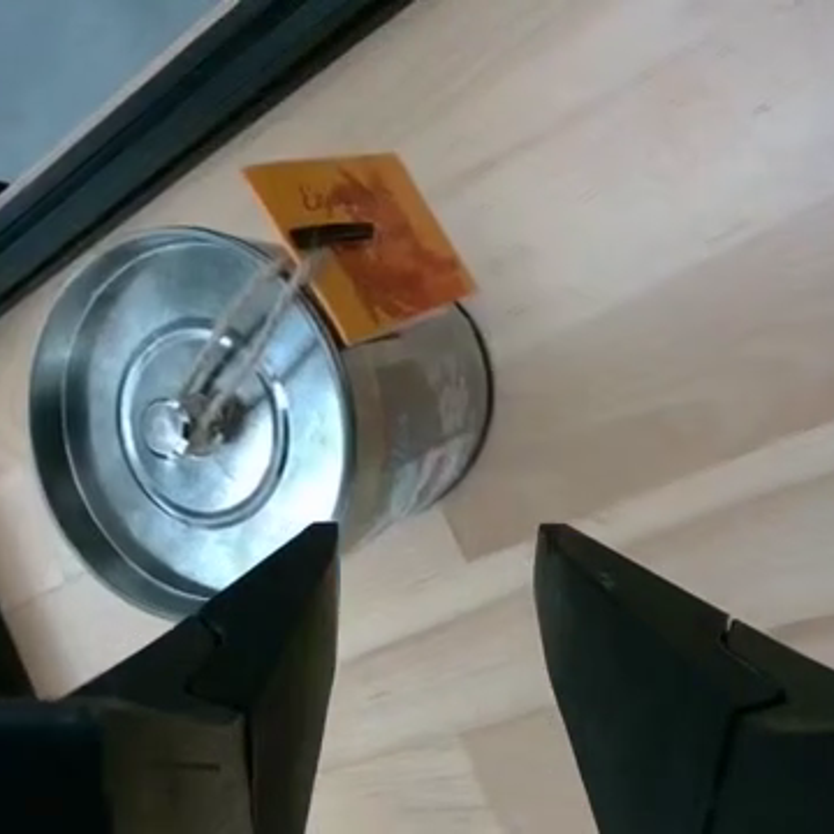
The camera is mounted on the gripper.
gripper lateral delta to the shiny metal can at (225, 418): 3.9 centimeters to the left
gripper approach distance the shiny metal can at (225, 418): 4.6 centimeters
